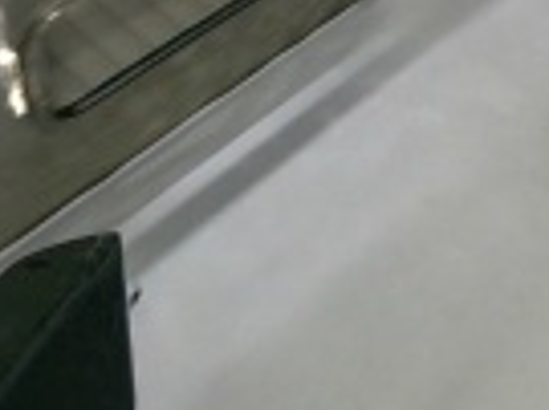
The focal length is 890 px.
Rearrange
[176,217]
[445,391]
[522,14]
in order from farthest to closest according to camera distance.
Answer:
1. [522,14]
2. [176,217]
3. [445,391]

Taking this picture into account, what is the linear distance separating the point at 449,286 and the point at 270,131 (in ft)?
0.196

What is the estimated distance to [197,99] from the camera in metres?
0.219

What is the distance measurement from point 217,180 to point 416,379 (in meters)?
0.068

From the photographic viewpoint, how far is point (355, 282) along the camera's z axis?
203 mm

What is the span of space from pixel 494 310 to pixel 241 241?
6.1 cm

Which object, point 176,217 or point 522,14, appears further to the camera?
point 522,14

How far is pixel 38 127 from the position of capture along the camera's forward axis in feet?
0.588

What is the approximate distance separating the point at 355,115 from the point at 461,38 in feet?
0.142

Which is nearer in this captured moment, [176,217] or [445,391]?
[445,391]

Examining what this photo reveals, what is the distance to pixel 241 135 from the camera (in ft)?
0.733

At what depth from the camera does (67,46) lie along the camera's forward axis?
23.1 centimetres

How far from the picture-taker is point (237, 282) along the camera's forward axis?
20.2 cm

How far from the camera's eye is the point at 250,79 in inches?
9.18

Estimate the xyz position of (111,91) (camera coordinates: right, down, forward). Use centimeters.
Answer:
(-3.3, -2.4, 18.9)

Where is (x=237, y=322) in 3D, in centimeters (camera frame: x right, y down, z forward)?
(-0.7, 2.6, 19.7)

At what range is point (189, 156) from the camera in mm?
219

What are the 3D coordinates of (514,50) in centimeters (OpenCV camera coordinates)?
(6.8, -4.4, 24.6)

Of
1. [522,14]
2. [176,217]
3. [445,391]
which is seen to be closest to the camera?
[445,391]

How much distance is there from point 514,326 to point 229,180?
76 mm

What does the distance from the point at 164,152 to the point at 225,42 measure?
3.1cm

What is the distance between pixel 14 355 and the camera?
0.075m
